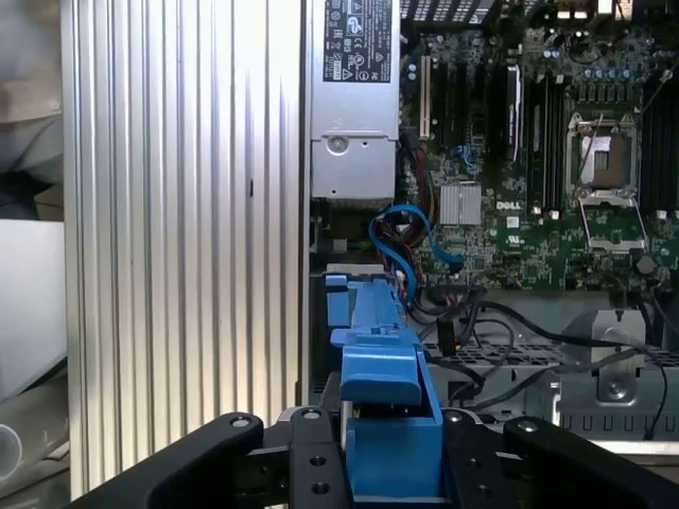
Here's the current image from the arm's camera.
What distance separates the spot at (x=291, y=127) from the camera? (in centimetres) Round it. Reply in plain English.
Roughly 47cm.
depth of the spot at (x=80, y=64)
(in centimetres) Round it. Reply in plain English.
46cm.
How far does the spot at (x=134, y=30) sit from the spot at (x=206, y=292)? (in centimetres) Round it. Reply in plain English.
Around 30cm, point to point.
depth from camera for the spot at (x=169, y=354)
(in centimetres) Round it. Reply in plain English.
47cm.
Which has the larger depth value, the spot at (x=206, y=292) or the spot at (x=662, y=450)? Reply in plain English.
That would be the spot at (x=206, y=292).
For this image, determine the depth of the spot at (x=493, y=174). (in centimetres) Round it. Reply in plain English.
About 46cm from the camera.
Where along the depth axis is the spot at (x=134, y=30), counting from the camera? (in centimetres) Round it. Reply in plain English.
The depth is 46cm.
